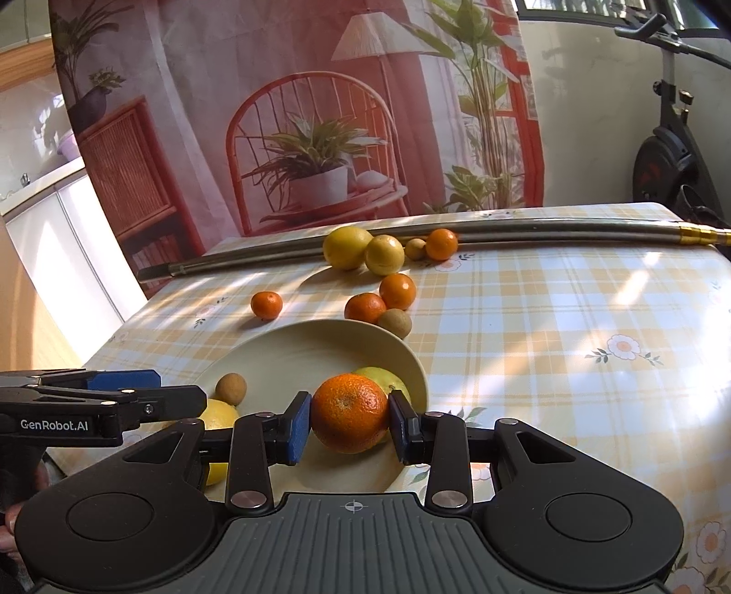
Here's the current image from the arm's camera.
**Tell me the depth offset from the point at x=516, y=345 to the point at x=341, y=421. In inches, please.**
About -5 inches.

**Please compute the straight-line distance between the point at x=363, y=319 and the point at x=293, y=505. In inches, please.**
About 9 inches.

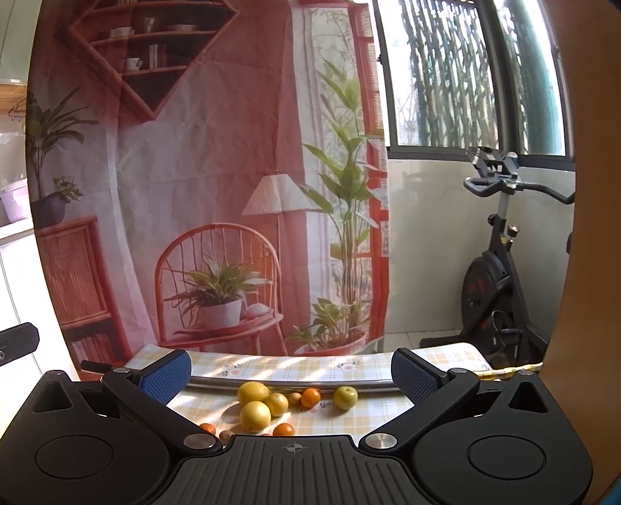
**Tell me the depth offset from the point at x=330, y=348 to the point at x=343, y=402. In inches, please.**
About -25 inches.

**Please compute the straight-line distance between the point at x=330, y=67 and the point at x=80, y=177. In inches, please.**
About 34 inches.

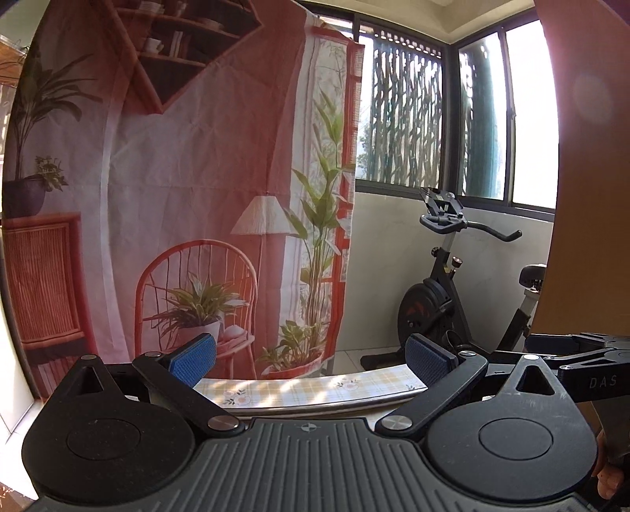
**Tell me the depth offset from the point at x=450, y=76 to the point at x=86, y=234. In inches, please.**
About -41 inches.

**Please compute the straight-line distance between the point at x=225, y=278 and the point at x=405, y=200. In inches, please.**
About 48 inches.

